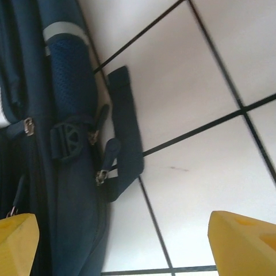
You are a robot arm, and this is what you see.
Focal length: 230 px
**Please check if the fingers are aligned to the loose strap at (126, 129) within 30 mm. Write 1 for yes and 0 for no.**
1

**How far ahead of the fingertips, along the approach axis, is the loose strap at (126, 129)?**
Approximately 127 mm.

